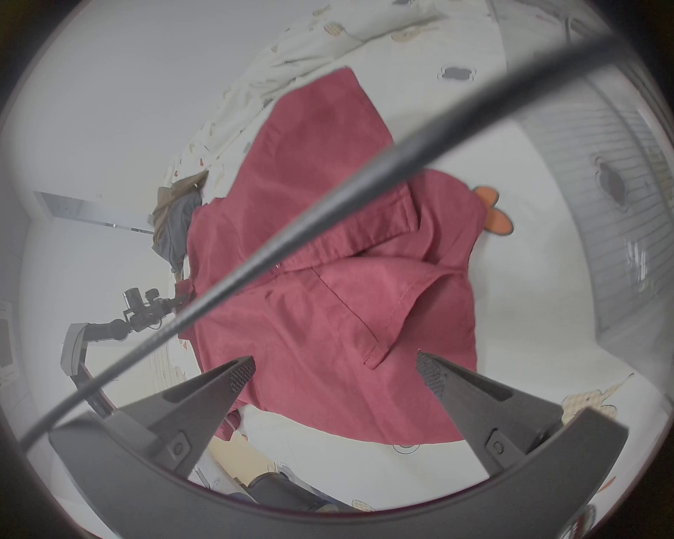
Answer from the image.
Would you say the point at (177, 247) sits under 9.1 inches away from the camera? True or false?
false

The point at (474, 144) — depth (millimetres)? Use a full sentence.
The distance between the lens and the point at (474, 144) is 110 millimetres.

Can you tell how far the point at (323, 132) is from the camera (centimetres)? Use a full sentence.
Relative to the camera, the point at (323, 132) sits at a depth of 12.1 centimetres.

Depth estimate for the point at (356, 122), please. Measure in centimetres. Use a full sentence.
In this image, the depth of the point at (356, 122) is roughly 11.3 centimetres.

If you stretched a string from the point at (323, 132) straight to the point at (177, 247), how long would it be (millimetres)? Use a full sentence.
The point at (177, 247) lies at a distance from the point at (323, 132) of about 722 millimetres.

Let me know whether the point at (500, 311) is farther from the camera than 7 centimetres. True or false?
true

